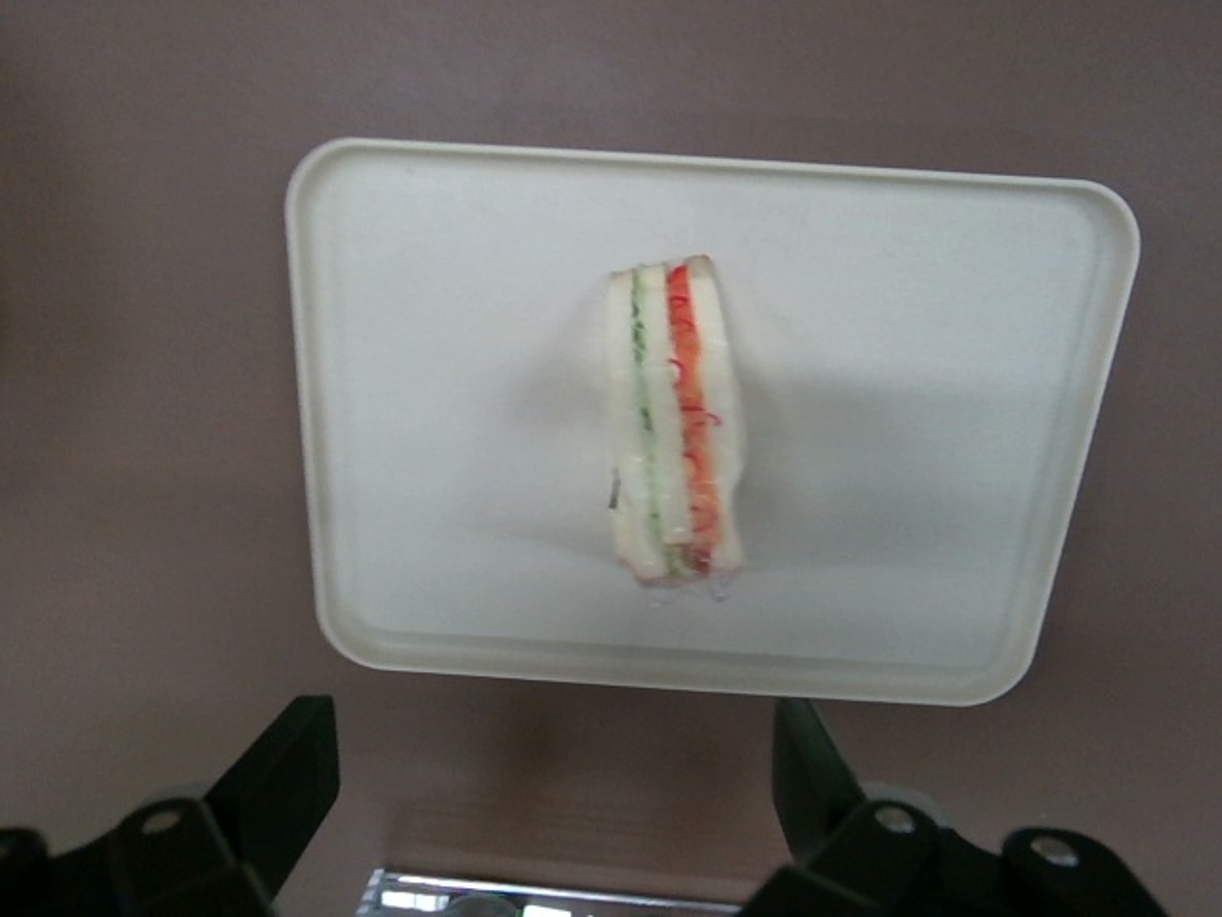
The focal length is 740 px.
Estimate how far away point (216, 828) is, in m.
0.107
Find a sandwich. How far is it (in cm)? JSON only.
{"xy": [667, 425], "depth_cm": 29.4}
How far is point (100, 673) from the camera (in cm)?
42.2
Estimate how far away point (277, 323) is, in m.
0.355
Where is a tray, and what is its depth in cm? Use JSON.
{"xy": [401, 383], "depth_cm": 36.1}
